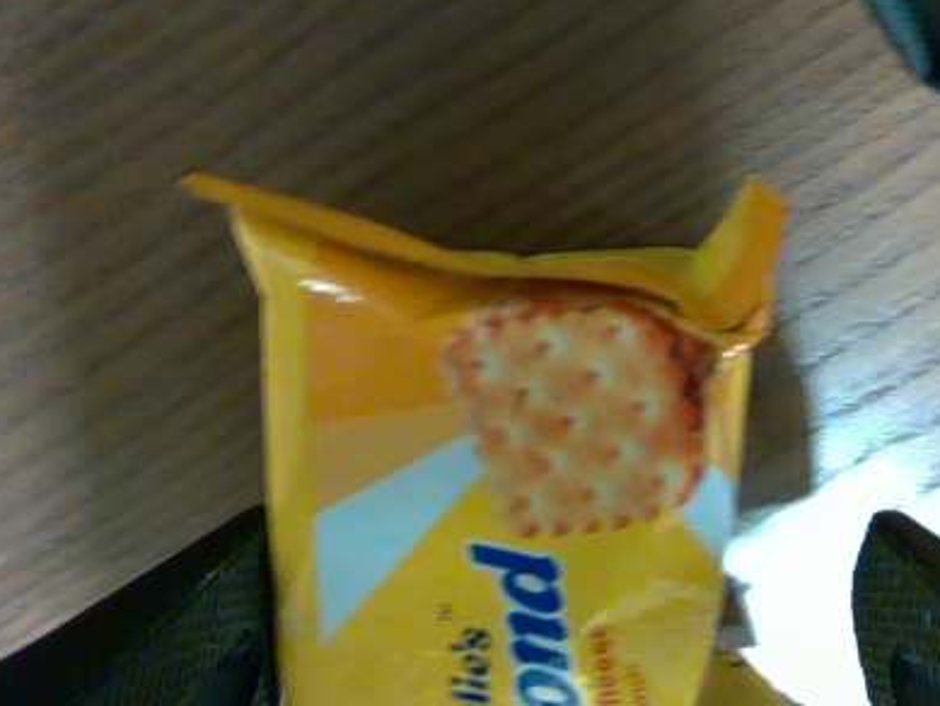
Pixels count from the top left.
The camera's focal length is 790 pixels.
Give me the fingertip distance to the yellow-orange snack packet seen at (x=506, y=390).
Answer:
~31 mm
